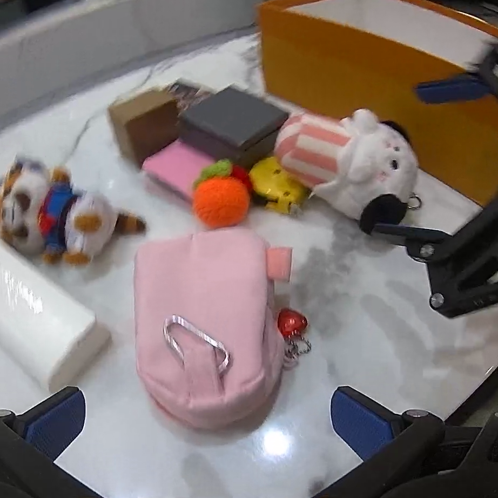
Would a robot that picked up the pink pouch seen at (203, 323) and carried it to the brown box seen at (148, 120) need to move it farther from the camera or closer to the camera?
farther
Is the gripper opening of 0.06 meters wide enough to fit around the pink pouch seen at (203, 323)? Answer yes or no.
no
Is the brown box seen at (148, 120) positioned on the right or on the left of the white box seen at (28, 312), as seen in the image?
right
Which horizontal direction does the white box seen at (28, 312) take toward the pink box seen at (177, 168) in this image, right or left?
right
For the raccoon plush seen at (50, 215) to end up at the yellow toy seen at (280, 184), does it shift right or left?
right
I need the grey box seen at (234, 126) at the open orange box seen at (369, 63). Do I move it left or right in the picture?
right
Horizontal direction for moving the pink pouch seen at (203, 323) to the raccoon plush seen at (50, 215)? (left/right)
left
